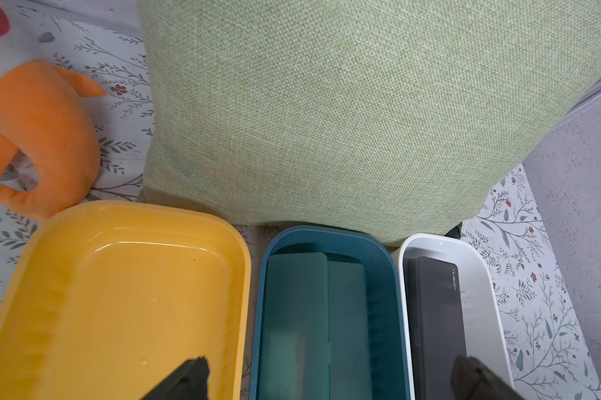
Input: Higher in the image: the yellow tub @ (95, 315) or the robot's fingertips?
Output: In the image, the yellow tub @ (95, 315) appears higher than the robot's fingertips.
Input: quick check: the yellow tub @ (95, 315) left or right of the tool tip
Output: I'd say left.
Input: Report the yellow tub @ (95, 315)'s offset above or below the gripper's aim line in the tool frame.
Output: It's 9.7 centimeters down.
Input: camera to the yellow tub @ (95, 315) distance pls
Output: Approximately 24.7 centimeters.
